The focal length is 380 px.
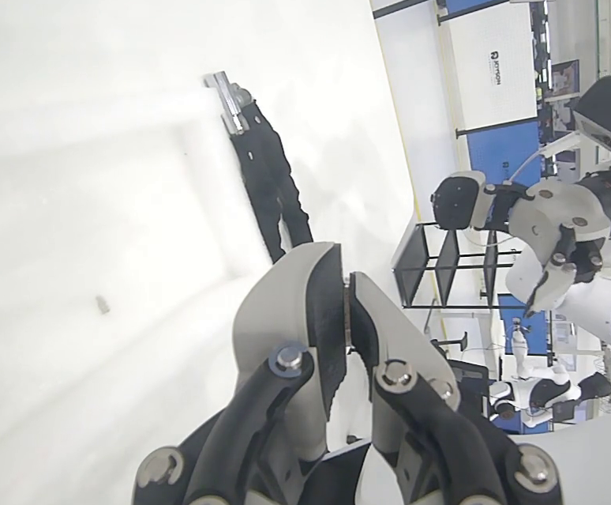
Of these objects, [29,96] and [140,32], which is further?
[140,32]

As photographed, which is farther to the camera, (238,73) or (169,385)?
(238,73)

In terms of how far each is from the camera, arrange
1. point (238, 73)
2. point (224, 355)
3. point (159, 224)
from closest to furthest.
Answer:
point (159, 224) → point (224, 355) → point (238, 73)

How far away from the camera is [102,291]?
23.6 cm

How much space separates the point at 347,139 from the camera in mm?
576

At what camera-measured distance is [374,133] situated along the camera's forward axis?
670 millimetres

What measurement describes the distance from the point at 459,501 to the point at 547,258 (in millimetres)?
286

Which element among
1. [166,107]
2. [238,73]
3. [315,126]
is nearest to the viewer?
[166,107]

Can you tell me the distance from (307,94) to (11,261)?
1.253 ft

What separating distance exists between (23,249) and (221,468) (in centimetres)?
19.1

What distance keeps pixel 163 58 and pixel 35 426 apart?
263 millimetres

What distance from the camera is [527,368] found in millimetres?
2794

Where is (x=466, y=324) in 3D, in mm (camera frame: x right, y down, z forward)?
(1326, 593, 2979)

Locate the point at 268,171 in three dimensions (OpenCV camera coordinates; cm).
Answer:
(-3.6, -7.9, 37.7)

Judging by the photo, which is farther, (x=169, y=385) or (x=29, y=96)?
(x=169, y=385)

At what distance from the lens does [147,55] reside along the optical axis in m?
0.293

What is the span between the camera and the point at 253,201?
36.5 centimetres

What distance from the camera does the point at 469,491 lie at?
2.32 inches

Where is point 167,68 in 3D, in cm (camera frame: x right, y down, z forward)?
(-10.6, -14.2, 30.7)

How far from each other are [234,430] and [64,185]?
0.204 metres

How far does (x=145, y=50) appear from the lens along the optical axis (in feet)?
0.954

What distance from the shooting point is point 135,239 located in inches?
10.11

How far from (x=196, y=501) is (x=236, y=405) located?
0.075 ft
